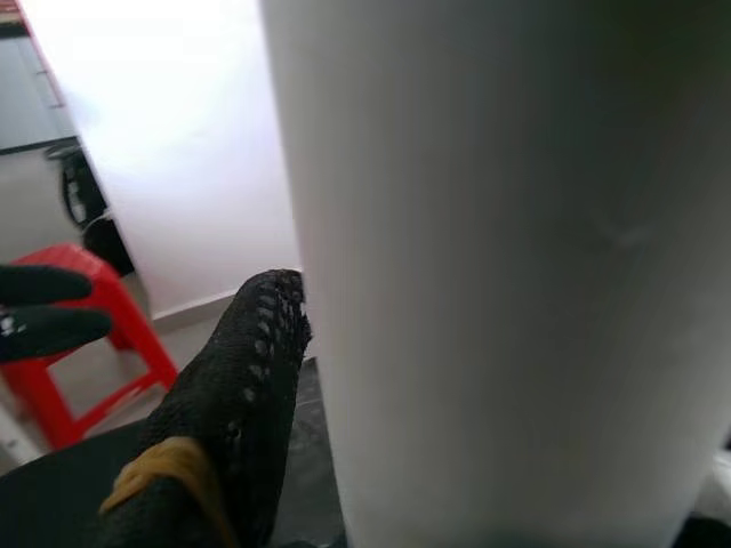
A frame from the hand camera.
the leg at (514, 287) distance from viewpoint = 4.9 cm
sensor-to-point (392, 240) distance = 5.2 cm
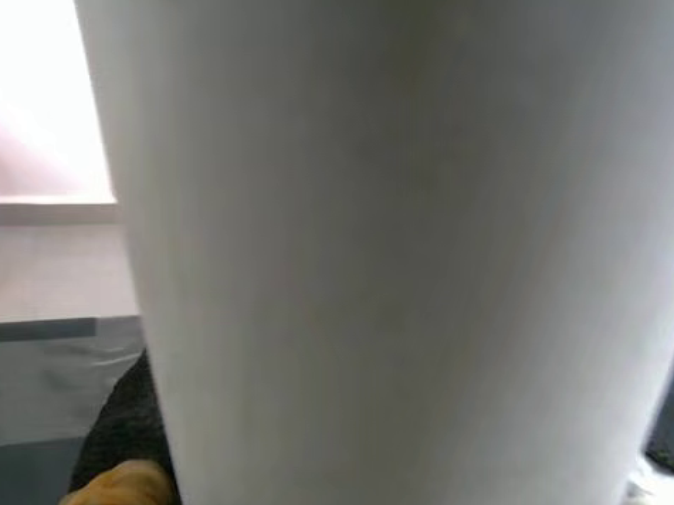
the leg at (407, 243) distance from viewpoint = 5.5 cm
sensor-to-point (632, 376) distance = 6.1 cm
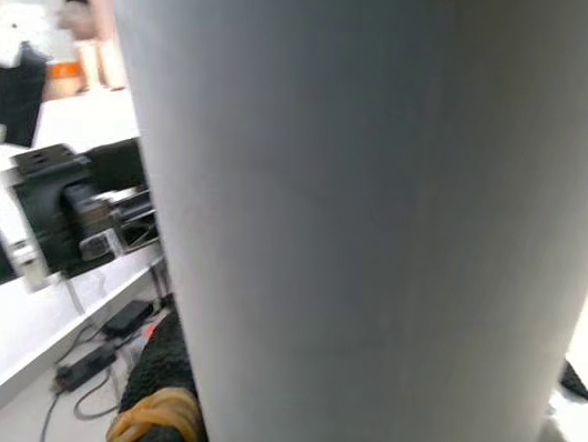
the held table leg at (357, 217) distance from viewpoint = 5.0 cm
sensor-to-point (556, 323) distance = 5.1 cm
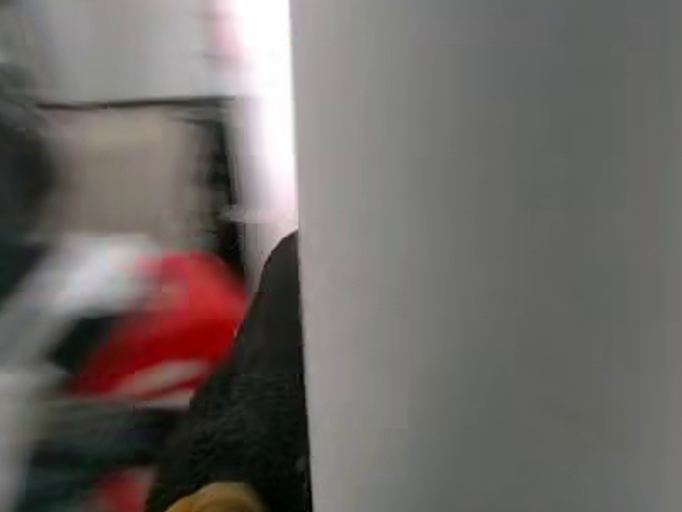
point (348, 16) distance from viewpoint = 5.9 cm
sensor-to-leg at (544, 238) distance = 3.9 cm
